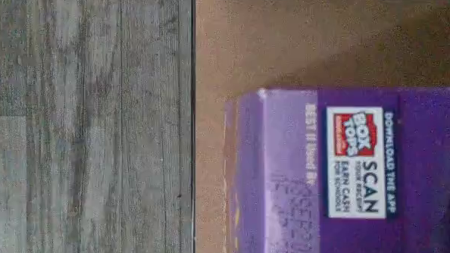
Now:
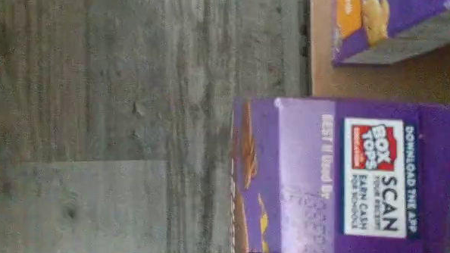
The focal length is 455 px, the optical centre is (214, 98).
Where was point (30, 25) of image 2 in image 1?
out of view
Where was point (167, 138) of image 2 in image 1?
[28, 87]
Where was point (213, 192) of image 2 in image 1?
[86, 155]
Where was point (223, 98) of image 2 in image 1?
[101, 38]
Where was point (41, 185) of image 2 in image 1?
out of view
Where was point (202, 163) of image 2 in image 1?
[73, 119]
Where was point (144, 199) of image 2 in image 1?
out of view
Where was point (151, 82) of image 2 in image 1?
[9, 17]
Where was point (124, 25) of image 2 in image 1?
out of view
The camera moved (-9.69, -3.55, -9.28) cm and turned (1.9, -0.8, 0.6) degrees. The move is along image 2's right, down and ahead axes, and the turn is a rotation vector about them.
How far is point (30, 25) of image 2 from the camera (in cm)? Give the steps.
In image 1: out of view, so can't triangulate
Depth by eye: about 47.2 cm
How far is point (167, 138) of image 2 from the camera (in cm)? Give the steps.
In image 1: (28, 87)
Lens distortion: small
Without the rotation = (28, 87) rotated by (-1.9, 0.8, -0.6) degrees = (35, 104)
Disparity in x = 35 - 167 = -132 px
Pixels from centre = 35 - 214 = -179 px
Depth = (focal length * move right - pixels from centre * move ahead) / disparity = (455 * (-9.69) - (-179) * (-9.28)) / (-132) = (-4408.95 - 1661.12) / (-132) = -6070.07 / (-132) = 46.0 cm
